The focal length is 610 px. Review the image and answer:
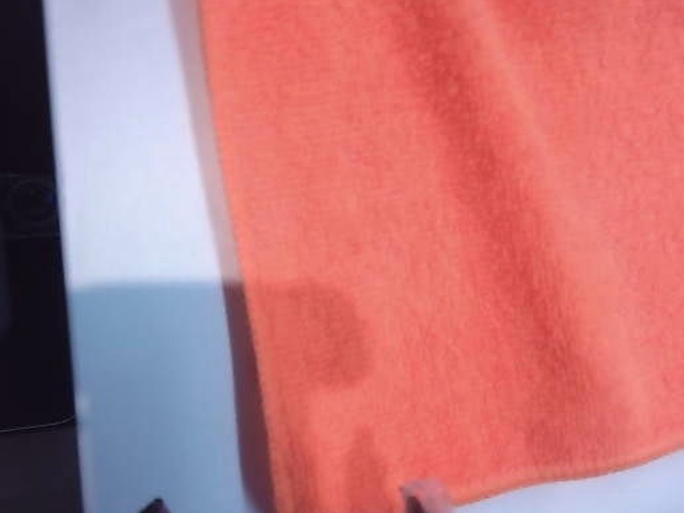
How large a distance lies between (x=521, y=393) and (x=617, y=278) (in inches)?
1.76

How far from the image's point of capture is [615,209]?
0.18 m

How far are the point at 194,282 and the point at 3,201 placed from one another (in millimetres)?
52

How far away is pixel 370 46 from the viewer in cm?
16.5

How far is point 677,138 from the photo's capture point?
0.604 ft

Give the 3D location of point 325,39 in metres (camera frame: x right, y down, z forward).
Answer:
(-0.004, -0.057, 0.163)

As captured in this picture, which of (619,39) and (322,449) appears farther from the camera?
(619,39)

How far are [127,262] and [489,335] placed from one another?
9.9cm

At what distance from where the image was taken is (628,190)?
180mm

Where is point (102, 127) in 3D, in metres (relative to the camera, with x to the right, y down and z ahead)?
(-0.060, -0.032, 0.153)

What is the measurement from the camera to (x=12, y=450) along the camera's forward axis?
15.1cm

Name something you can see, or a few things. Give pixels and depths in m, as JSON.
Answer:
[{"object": "dark strip", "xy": [14, 221], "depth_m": 0.157}, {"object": "cloth", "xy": [488, 221], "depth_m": 0.168}]

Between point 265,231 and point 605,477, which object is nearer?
point 265,231

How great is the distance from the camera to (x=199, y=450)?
15.7 centimetres

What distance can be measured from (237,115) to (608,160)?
0.352 feet

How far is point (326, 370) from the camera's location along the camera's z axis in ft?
0.53

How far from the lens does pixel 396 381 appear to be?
16.4 centimetres

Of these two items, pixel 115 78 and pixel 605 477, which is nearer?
pixel 115 78
